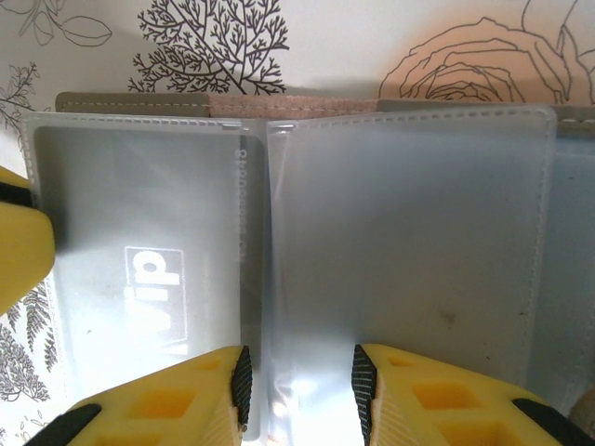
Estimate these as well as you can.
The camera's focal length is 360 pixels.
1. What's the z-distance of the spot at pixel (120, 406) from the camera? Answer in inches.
roughly 2.4 in
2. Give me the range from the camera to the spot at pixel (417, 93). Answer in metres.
roughly 0.077 m
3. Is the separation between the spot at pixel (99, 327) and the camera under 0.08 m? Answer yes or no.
no
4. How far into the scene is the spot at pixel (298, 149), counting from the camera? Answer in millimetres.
roughly 82 mm
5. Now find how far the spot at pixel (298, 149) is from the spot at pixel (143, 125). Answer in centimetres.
roughly 3.5 cm
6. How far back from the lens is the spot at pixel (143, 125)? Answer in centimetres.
roughly 8.0 cm
